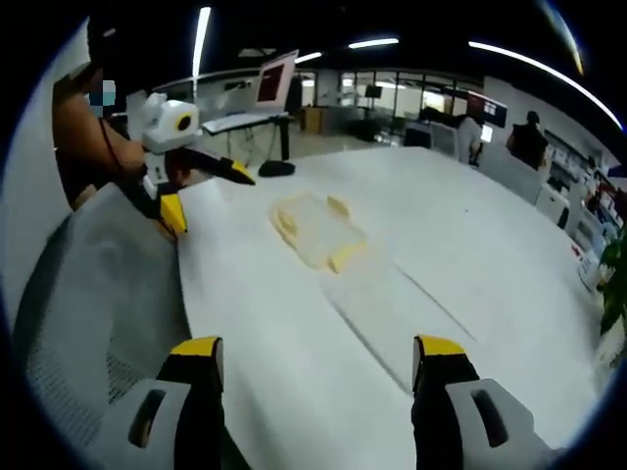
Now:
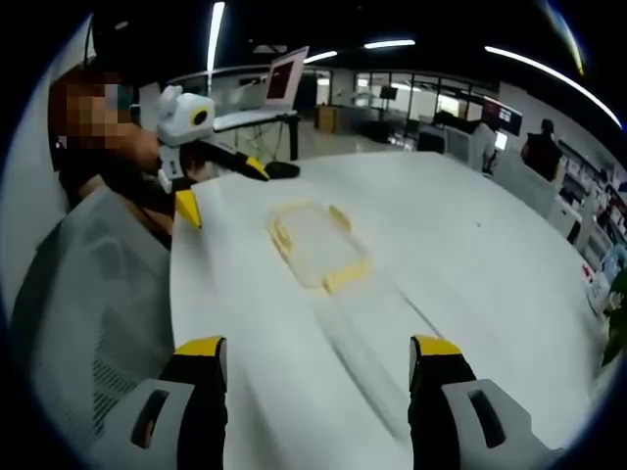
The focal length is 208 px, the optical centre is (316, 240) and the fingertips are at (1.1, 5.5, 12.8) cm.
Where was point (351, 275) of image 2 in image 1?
[354, 255]
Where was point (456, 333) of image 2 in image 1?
[455, 303]
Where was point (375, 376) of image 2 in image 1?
[383, 342]
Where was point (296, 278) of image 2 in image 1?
[301, 260]
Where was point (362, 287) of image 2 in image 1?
[365, 265]
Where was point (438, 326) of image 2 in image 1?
[438, 297]
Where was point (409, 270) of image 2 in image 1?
[406, 250]
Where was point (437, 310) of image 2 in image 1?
[435, 284]
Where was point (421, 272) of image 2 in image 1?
[417, 252]
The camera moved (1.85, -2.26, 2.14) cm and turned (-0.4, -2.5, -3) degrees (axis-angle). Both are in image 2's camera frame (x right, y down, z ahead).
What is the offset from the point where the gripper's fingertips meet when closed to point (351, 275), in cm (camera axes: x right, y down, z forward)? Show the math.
Same point in image 1: (354, 255)
Lens distortion: small
Corrected for the turn = (354, 255) rotated by (0.4, 2.5, 3) degrees = (363, 256)
Parallax in y = 256 - 275 = -19 px
Pixels from centre = 256 - 240 = 16 px
Depth = (focal length × move down - pixels from centre × move ahead) / parallax = (208 × (-2.26) - 16 × 2.14) / (-19) = (-470.08 - 34.24) / (-19) = -504.32 / (-19) = 26.5 cm
Right of the camera = (x - centre x) × depth / focal length = (351 - 316) × 26.5 / 208 = 4.5 cm
Down from the camera = (y - centre y) × depth / focal length = (275 - 240) × 26.5 / 208 = 4.5 cm
Offset = (right, down, depth) - fingertips = (4.5, 4.5, 26.5) - (1.1, 5.5, 12.8) = (3.4, -1.0, 13.7) cm
Is that point where the fingertips would close? no
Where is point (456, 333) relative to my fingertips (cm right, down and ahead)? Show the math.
Same point in image 1: (455, 303)
Lens distortion: too large to triangulate
Depth by eye ≈ 18.8 cm
Right of the camera ≈ 16.5 cm
Down from the camera ≈ 11.1 cm
Offset = (right, down, depth) - fingertips = (16.5, 11.1, 18.8) - (1.1, 5.5, 12.8) = (15.4, 5.6, 6.0) cm
Is that point where the fingertips would close? no
